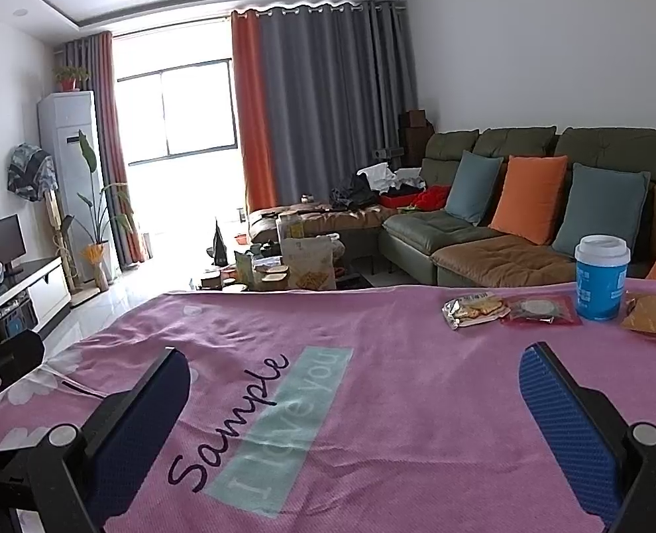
| d(the red wrapper at <542, 311>, the white lid at <602, 249>) | 0.3 ft |
| range to the green sofa at <617, 148> | 4.3 ft |
| nearer of the red wrapper at <542, 311> and pixel <521, 39> | the red wrapper at <542, 311> |
| Euclidean the green sofa at <617, 148>–pixel <578, 215> | 1.2 ft |
